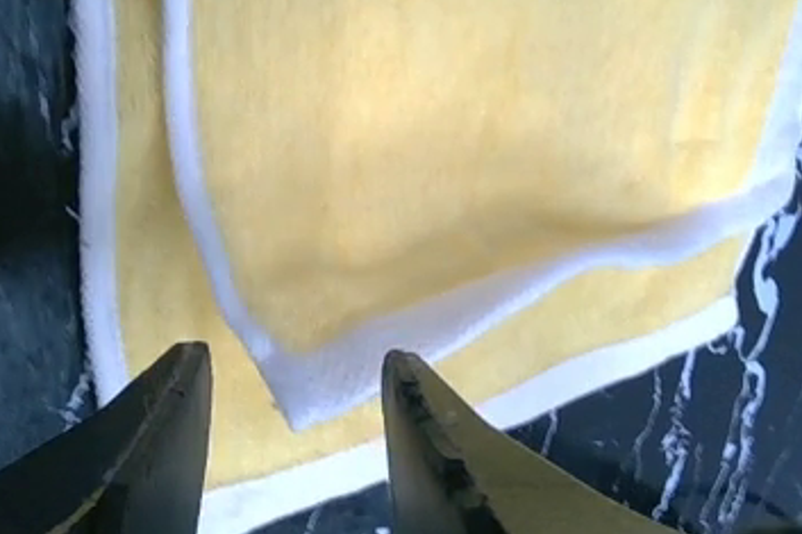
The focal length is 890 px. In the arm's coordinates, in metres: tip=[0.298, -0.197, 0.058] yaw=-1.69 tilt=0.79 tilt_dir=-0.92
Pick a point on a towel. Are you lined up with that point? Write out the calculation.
Towel: pixel (532, 348)
Spot straight below the gripper: (167, 292)
Gap right in the image ≈ 0.113 m
Gap up in the image ≈ -0.041 m
Image right, in the arm's axes = (cos(yaw), sin(yaw)) = (cos(-1.69), sin(-1.69)) = (-0.119, -0.993)
Image up, in the arm's axes = (-sin(yaw), cos(yaw)) = (0.993, -0.119)
Move = gap right × image right + gap up × image up = 0.113 × (-0.119, -0.993) + (-0.041) × (0.993, -0.119) = (-0.054, -0.107) m
Goal = tip + move = (0.298, -0.197) + (-0.054, -0.107) = (0.244, -0.304) m
Distance to move = √((-0.054)² + (-0.107)²) = 0.120 m
Lined up (within 0.02 m)? 0.120 ≥ 0.02, so no
